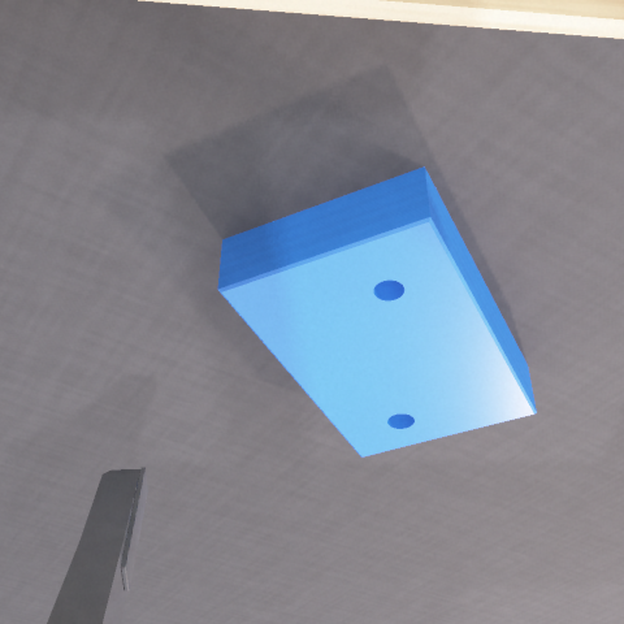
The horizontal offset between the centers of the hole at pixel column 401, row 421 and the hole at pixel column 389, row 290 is 4.2 centimetres.
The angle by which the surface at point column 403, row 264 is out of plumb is 90°.
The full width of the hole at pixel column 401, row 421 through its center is 0.6 centimetres.
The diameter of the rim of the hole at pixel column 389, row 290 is 0.5 centimetres.
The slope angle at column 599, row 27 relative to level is 0°.
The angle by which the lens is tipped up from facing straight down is 50°.
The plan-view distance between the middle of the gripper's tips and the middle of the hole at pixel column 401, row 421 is 2.5 centimetres.
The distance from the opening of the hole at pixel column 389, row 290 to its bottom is 0.4 centimetres.
